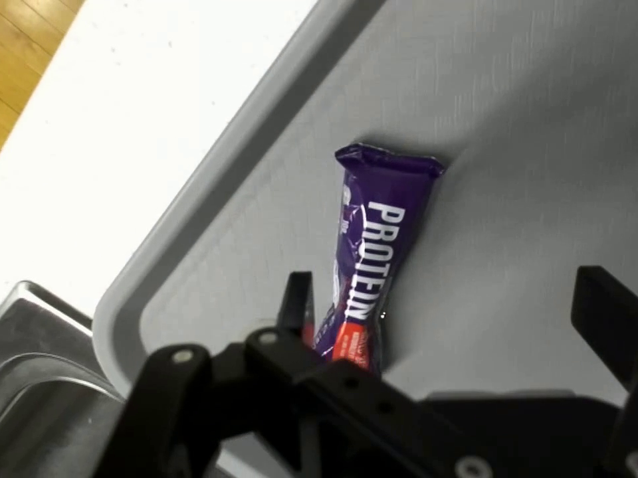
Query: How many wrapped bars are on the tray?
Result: One
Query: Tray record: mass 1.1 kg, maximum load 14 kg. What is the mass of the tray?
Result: 1.1 kg
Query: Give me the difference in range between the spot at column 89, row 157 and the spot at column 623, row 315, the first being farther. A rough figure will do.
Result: around 136 mm
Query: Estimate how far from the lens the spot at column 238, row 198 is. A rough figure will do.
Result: around 252 mm
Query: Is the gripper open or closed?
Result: Open
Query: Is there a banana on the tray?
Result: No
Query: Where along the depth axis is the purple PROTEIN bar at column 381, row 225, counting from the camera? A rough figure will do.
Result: around 219 mm
